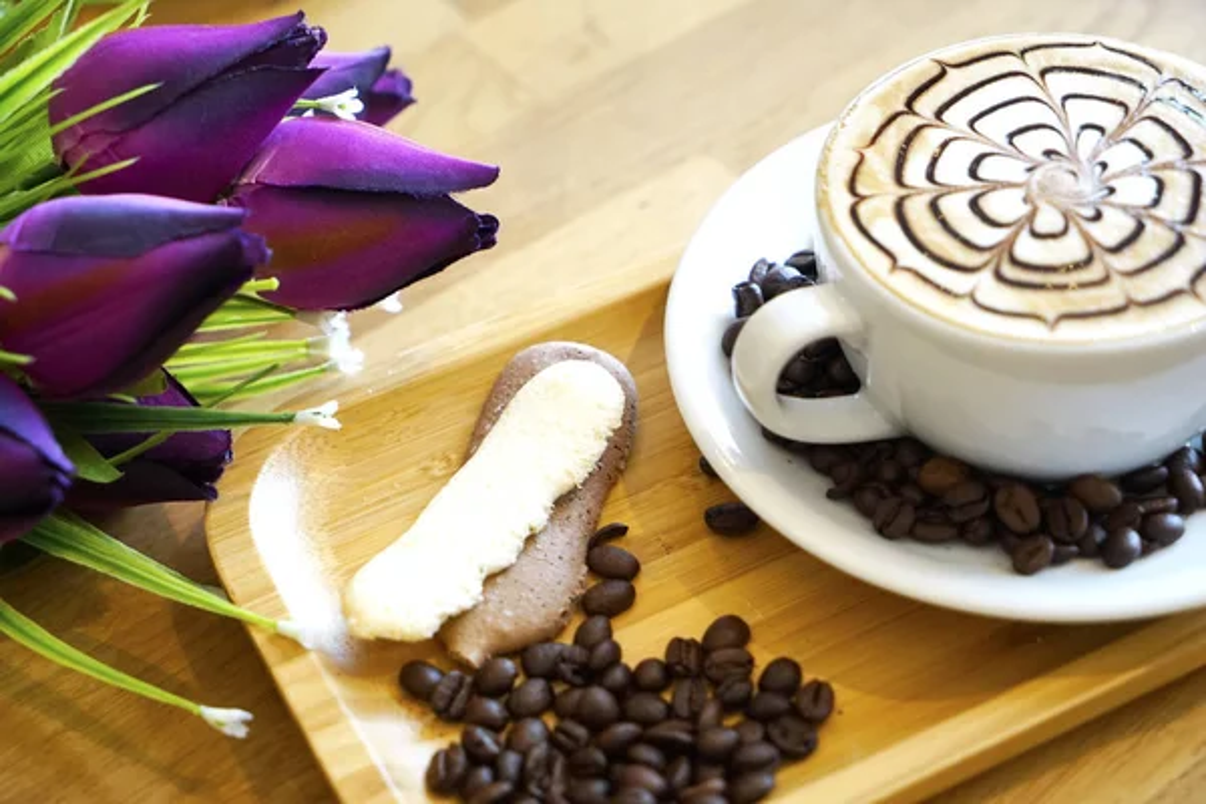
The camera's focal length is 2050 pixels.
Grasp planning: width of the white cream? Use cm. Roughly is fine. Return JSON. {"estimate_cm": 2}
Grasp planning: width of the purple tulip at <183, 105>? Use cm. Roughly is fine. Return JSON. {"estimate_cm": 4}
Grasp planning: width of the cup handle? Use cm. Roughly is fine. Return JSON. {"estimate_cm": 3}
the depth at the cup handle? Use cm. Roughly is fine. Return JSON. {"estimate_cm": 43}
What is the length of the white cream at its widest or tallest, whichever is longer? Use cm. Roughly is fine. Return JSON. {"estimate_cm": 8}
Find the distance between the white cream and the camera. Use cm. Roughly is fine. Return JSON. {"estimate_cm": 46}
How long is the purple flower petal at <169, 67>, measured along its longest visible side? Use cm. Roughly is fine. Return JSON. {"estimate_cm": 6}
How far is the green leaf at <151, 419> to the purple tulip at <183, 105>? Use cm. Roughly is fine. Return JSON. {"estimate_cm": 6}
